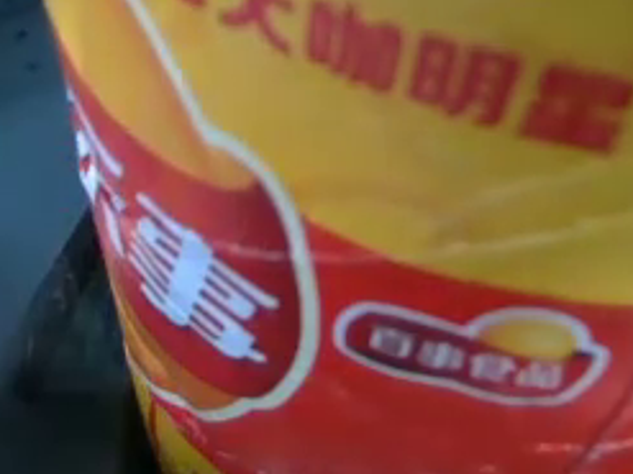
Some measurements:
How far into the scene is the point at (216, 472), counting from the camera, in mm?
approximately 77 millimeters
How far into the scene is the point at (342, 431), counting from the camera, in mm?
approximately 64 millimeters
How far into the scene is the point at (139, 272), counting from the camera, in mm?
approximately 63 millimeters
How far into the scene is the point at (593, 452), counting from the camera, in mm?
approximately 61 millimeters
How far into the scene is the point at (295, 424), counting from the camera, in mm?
approximately 65 millimeters
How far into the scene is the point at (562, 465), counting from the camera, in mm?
approximately 63 millimeters
